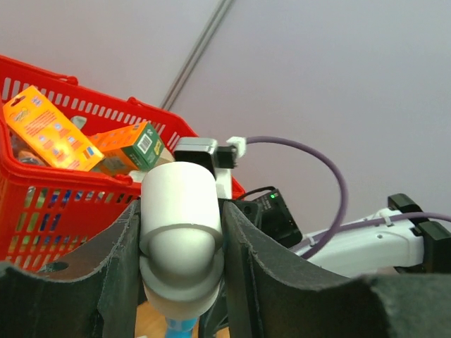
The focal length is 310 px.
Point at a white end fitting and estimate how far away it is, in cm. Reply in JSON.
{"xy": [180, 221], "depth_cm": 11.4}
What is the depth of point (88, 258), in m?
0.08
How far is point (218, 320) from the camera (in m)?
0.23
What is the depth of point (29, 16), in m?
0.57
